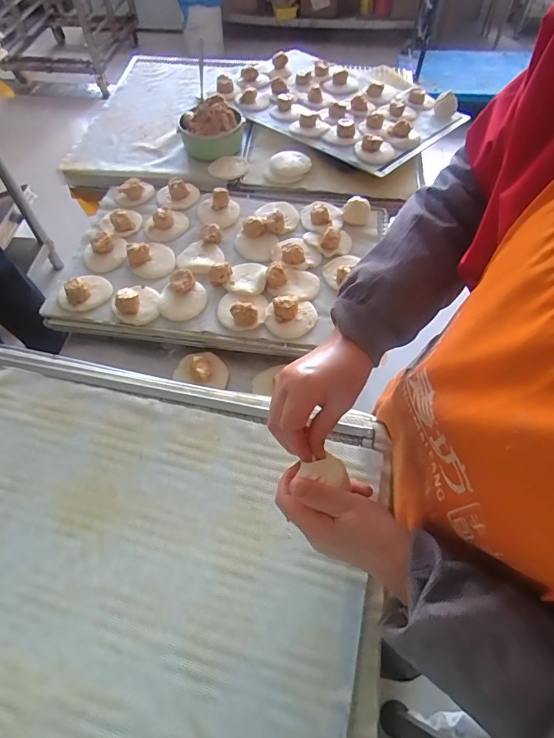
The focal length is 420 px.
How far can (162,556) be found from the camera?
1.606 ft

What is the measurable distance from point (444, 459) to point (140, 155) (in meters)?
1.01

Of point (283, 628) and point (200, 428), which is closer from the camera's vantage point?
point (283, 628)

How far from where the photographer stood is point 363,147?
0.93 meters

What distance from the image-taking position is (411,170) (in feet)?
3.05

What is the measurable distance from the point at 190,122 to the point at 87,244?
390 mm

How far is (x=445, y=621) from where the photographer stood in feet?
0.96

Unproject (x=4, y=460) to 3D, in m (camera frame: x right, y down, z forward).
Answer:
(-0.354, 0.120, 0.551)

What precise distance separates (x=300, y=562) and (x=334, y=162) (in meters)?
0.83

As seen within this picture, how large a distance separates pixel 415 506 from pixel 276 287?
0.48 m

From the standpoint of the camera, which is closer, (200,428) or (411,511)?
(411,511)

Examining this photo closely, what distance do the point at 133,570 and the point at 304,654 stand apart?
0.21m

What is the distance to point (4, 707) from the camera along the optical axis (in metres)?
0.41

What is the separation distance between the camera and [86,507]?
20.56 inches

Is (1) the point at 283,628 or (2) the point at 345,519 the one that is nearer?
(2) the point at 345,519

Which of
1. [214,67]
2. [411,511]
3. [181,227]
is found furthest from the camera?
[214,67]

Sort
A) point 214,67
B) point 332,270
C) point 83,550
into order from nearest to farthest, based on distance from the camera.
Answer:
point 83,550
point 332,270
point 214,67

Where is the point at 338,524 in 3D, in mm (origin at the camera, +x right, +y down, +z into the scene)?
(51, 129, 353)

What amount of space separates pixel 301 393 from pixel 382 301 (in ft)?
0.39

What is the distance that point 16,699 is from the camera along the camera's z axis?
415mm

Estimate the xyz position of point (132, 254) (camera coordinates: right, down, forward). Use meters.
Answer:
(-0.273, -0.216, 0.801)

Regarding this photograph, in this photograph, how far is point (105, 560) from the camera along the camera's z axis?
0.49 m

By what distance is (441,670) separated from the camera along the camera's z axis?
0.29 metres
